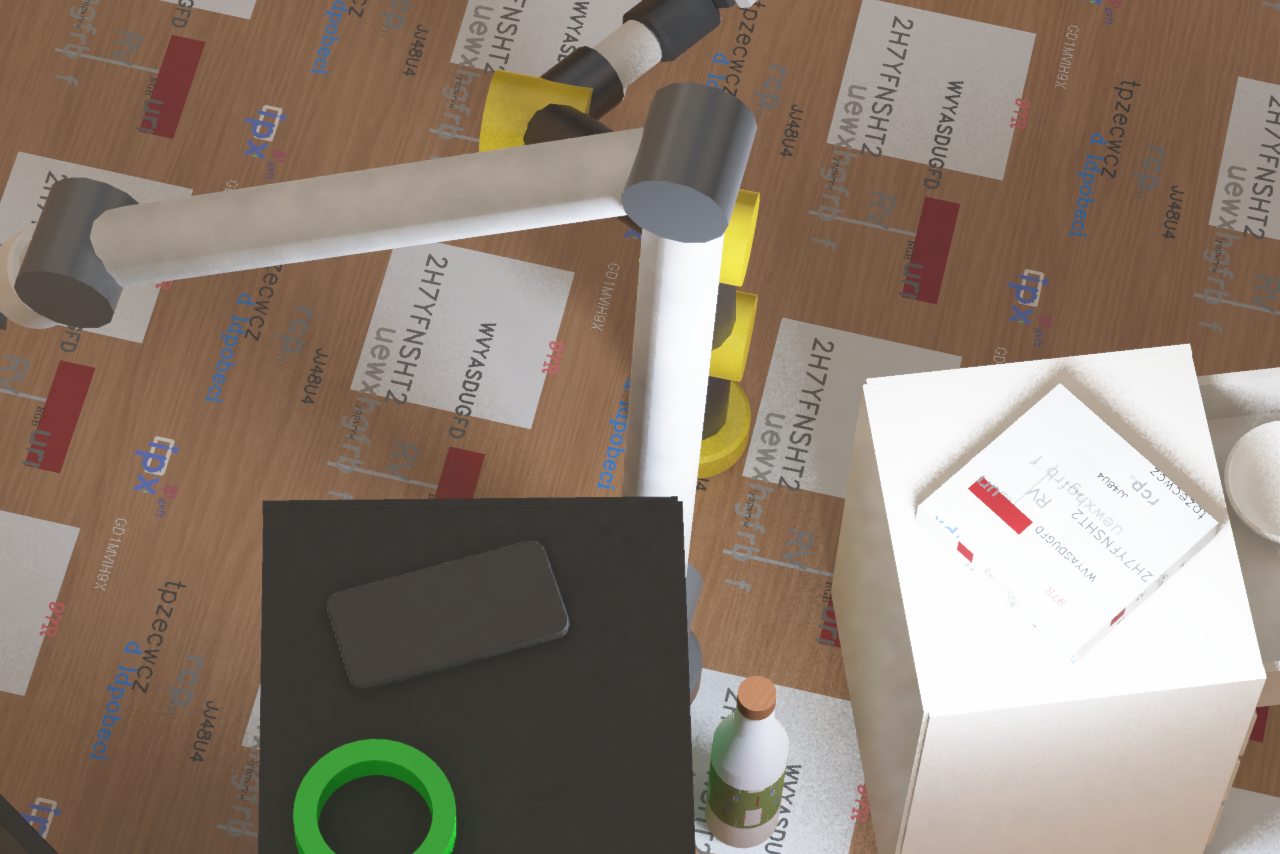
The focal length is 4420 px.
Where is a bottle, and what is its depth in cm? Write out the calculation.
Position in the image: (747, 768)
Opposite edges: (711, 757), (785, 766)
Span in the image = √((785 − 711)² + (766 − 757)²) = 75 px
Actual span ≈ 5.8 cm
Depth = focal length × actual span / span in the image = 4420 × 5.8 / 75 = 341.8 cm
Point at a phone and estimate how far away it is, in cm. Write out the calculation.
Position in the image: (447, 615)
Opposite edges: (338, 644), (557, 585)
Span in the image = √((557 − 338)² + (644 − 585)²) = 227 px
Actual span ≈ 15.3 cm
Depth = focal length × actual span / span in the image = 4420 × 15.3 / 227 = 297.9 cm
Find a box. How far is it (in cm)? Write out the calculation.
Position in the image: (1066, 522)
Opposite edges: (985, 447), (1149, 596)
Span in the image = √((1149 − 985)² + (596 − 447)²) = 222 px
Actual span ≈ 16.8 cm
Depth = focal length × actual span / span in the image = 4420 × 16.8 / 222 = 334.5 cm
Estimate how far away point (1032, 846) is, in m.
3.490
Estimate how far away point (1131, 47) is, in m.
3.955
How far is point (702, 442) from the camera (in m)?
3.710
